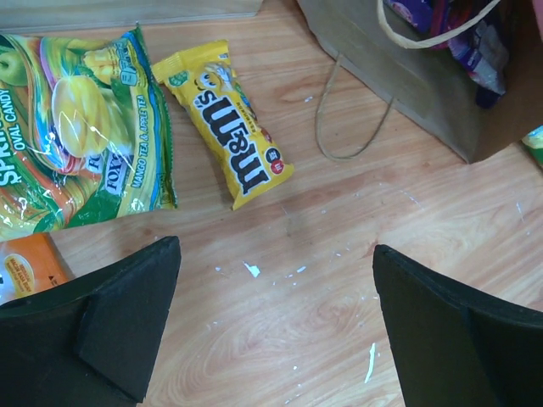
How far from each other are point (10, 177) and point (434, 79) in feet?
1.269

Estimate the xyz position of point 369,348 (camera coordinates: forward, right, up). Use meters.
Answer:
(0.293, 0.082, -0.127)

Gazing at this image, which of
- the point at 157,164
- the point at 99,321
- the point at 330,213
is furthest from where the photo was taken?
the point at 330,213

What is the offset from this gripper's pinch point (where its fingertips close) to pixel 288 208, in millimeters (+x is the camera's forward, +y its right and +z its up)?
(132, 10, 17)

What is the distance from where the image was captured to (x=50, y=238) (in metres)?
0.215

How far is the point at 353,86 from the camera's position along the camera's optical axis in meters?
0.320

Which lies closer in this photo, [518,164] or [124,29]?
[124,29]

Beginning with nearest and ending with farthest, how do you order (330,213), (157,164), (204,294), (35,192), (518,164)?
(35,192)
(157,164)
(204,294)
(330,213)
(518,164)

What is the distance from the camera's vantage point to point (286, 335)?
267 millimetres

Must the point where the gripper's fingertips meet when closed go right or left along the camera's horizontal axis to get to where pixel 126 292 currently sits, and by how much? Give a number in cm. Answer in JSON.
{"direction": "left", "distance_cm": 4.4}

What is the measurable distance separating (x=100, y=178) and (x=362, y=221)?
0.217 m

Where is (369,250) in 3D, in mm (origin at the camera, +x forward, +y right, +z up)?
(305, 85, -41)

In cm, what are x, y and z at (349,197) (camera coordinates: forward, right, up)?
(30.4, 6.7, 0.8)

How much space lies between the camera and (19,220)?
0.187 meters

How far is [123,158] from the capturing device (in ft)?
0.693

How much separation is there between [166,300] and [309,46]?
267 mm

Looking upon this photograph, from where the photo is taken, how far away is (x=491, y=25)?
34.2cm

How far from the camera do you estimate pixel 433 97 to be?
1.163 ft

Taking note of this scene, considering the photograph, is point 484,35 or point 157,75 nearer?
point 157,75

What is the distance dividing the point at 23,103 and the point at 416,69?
347 mm

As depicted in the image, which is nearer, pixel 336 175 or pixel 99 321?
pixel 99 321

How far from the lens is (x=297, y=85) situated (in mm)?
298

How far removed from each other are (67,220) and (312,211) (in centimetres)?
18.2

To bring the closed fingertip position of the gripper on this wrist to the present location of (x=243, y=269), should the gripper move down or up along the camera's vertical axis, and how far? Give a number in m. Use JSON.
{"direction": "down", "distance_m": 0.031}

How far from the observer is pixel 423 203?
1.099ft

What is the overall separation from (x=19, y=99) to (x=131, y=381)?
0.581ft

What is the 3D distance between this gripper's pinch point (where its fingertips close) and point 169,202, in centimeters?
11.4
